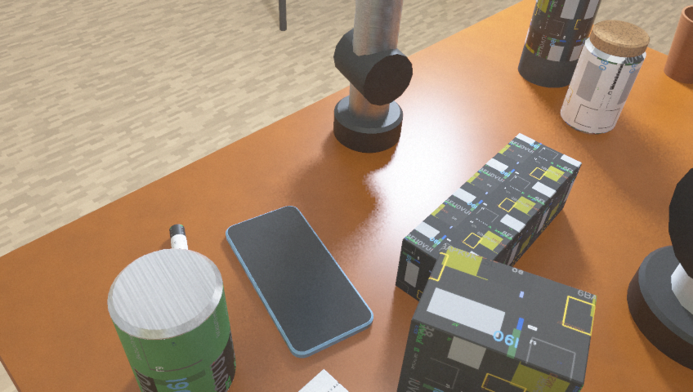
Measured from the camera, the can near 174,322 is 37 centimeters away.
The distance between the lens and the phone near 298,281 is 52 centimeters.
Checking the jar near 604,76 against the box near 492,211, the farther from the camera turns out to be the jar.
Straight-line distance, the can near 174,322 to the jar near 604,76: 53 centimeters.
